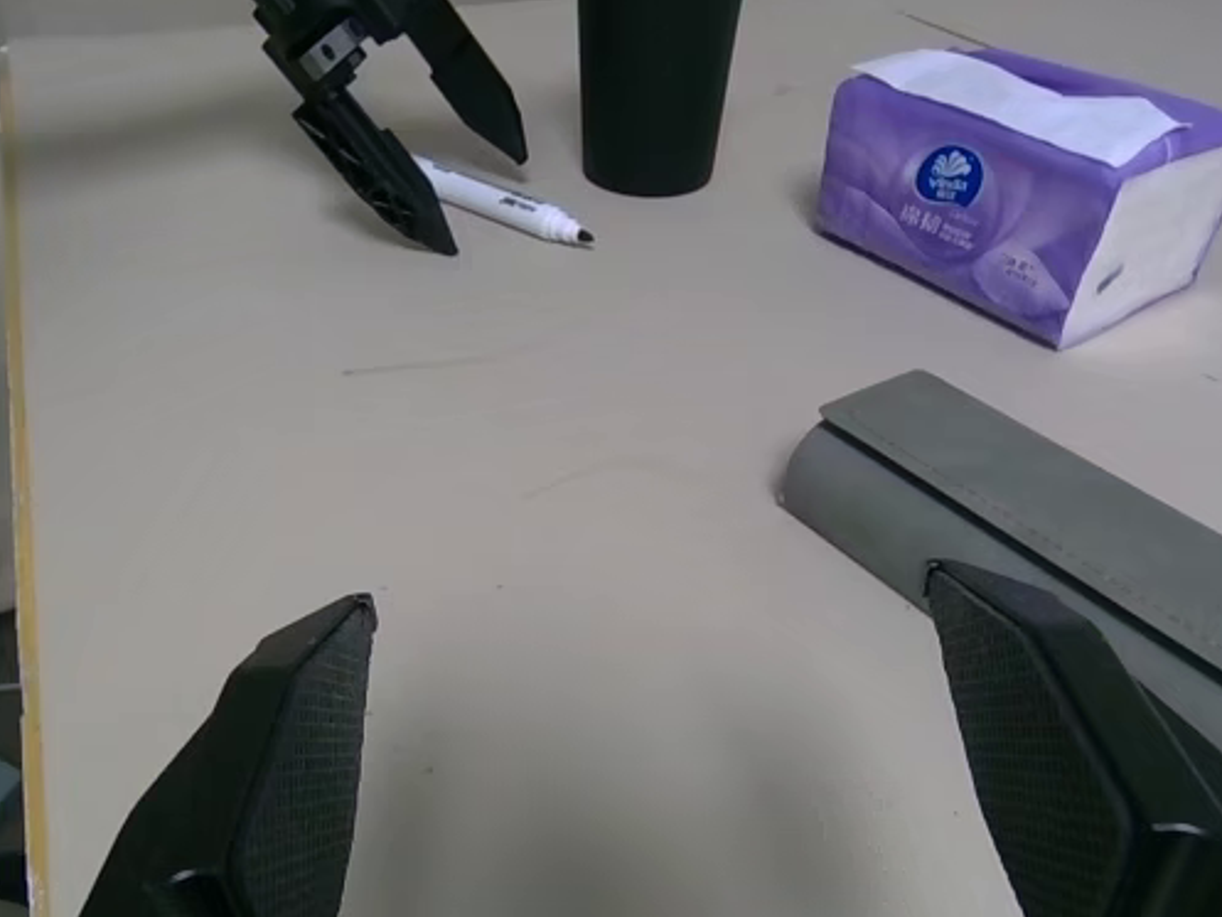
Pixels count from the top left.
Operator: What size is the purple tissue box along its longest edge?
Robot: approx. 14.6 cm
Operator: Please give distance of the purple tissue box at pixel 1058,195 from the marker at pixel 505,207.
Robot: approx. 21.3 cm
Operator: Depth-wise, which is further back, the marker or the purple tissue box?
Robot: the marker
